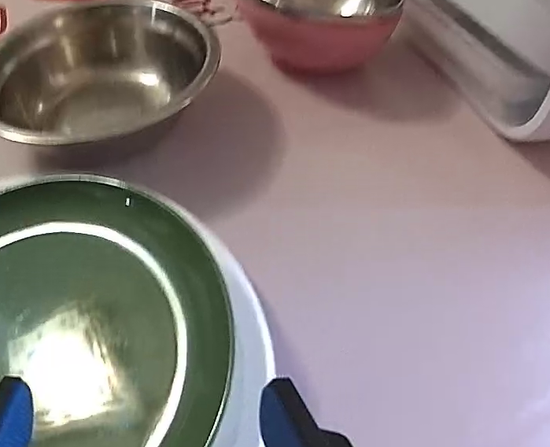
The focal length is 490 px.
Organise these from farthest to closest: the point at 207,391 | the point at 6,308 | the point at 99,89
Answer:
the point at 99,89
the point at 6,308
the point at 207,391

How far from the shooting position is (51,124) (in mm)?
284

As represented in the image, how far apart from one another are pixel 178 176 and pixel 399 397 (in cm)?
16.6

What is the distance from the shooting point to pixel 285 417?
0.100 metres

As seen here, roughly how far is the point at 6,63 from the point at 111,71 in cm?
7.3

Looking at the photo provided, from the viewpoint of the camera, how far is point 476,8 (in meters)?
0.272

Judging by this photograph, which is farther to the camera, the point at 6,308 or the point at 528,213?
the point at 528,213

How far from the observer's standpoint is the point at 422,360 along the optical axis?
0.219 metres

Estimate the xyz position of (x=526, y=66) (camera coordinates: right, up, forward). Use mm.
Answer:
(167, 100, 269)

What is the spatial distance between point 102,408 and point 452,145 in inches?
10.53

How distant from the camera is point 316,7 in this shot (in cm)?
33.3

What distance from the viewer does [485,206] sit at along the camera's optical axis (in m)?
0.281

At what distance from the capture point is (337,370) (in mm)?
211

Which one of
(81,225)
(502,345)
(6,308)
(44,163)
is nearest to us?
(6,308)

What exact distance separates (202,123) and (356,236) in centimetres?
11.8

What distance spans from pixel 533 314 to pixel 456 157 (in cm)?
11.3

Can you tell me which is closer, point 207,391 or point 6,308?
point 207,391

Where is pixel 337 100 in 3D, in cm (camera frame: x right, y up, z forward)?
(4.5, 8.4, 32.4)

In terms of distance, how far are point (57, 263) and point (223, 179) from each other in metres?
0.111

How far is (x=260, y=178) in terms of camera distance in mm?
274

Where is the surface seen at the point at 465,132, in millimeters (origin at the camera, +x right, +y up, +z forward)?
(138, 64, 320)

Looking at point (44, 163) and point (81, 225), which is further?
point (44, 163)

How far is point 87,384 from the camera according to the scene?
0.162 metres
